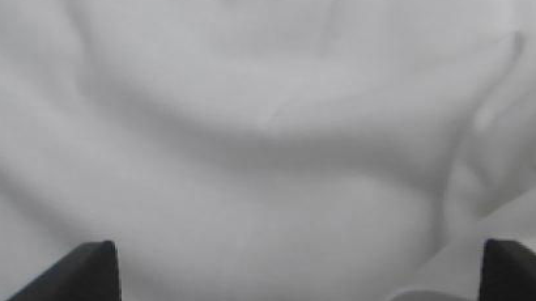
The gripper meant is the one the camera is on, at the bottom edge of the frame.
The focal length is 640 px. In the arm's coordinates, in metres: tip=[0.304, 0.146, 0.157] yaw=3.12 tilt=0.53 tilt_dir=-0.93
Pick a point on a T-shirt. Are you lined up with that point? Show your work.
T-shirt: pixel (264, 30)
Where the gripper would land: (374, 239)
Error right in the image ~ -0.037 m
Error up in the image ~ 0.064 m
Image right, in the arm's axes = (cos(yaw), sin(yaw)) = (cos(3.12), sin(3.12)) = (-1.000, 0.022)
Image up, in the arm's axes = (-sin(yaw), cos(yaw)) = (-0.022, -1.000)
Move = error right * image right + error up * image up = -0.037 * (-1.000, 0.022) + 0.064 * (-0.022, -1.000) = (0.036, -0.065) m
New position = tip + move = (0.304, 0.146) + (0.036, -0.065) = (0.340, 0.081) m
Distance to move = sqrt(0.036**2 + (-0.065)**2) = 0.074 m
Lined up (within 0.02 m)? 0.074 >= 0.02, so no
